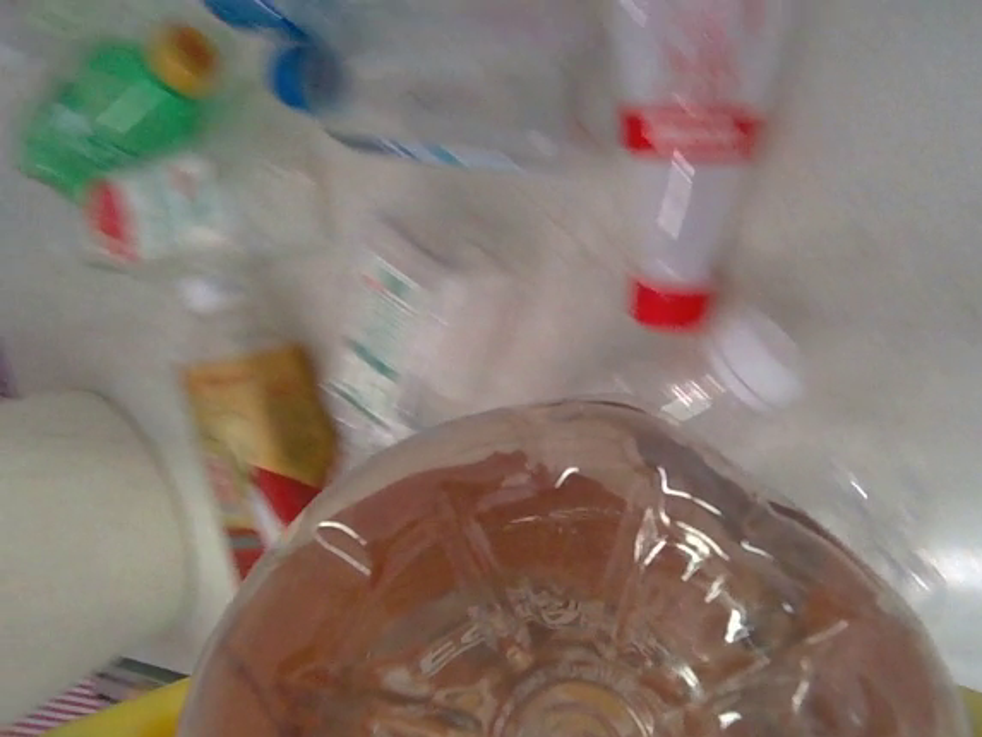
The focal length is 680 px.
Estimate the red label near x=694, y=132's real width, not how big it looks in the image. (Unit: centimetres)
1.5cm

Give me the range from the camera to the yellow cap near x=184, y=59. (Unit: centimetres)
32.8cm

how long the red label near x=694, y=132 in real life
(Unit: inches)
1.7in

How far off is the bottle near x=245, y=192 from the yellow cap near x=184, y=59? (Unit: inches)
3.1in

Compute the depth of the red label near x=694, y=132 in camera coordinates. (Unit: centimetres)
20.7cm

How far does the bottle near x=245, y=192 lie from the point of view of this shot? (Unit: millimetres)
318mm

